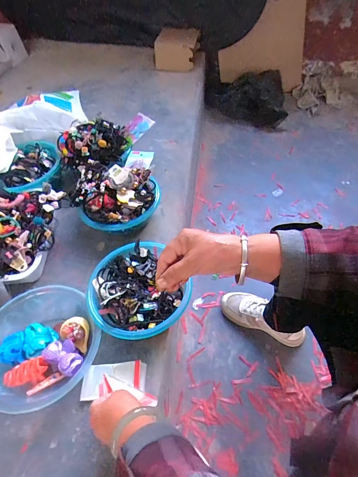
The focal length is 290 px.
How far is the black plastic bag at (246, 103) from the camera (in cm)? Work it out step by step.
Edges: (206, 99), (284, 99)
Real span ≈ 37.9 cm
Span in the image = 284 − 206 = 78 px
Depth = focal length × real span ÷ span in the image = 290 × 37.9 ÷ 78 = 140.9 cm
